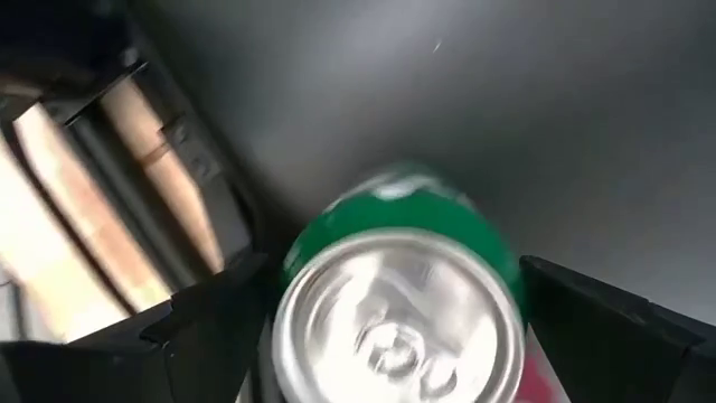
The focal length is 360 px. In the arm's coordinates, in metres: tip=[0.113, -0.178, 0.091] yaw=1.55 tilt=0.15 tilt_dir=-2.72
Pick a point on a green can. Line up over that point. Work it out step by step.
Green can: pixel (398, 302)
Where the gripper would land: (395, 268)
Error right in the image ≈ 0.000 m
Error up in the image ≈ 0.003 m
Image right, in the arm's axes = (cos(yaw), sin(yaw)) = (cos(1.55), sin(1.55)) = (0.021, 1.000)
Image up, in the arm's axes = (-sin(yaw), cos(yaw)) = (-1.000, 0.021)
Move = error right * image right + error up * image up = 0.000 * (0.021, 1.000) + 0.003 * (-1.000, 0.021) = (-0.003, 0.000) m
Goal = tip + move = (0.113, -0.178) + (-0.003, 0.000) = (0.110, -0.178) m
Length of the move = sqrt((-0.003)^2 + 0.000^2) = 0.003 m
Lined up before moving (within 0.02 m)? 0.003 < 0.02, so yes
